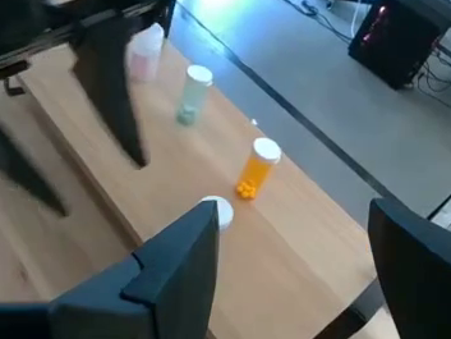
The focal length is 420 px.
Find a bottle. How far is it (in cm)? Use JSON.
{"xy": [199, 76], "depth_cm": 41.6}
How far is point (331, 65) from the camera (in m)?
2.841
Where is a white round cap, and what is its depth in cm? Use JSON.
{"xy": [266, 146], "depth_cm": 37.2}
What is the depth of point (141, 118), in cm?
43.5
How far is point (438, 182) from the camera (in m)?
2.265
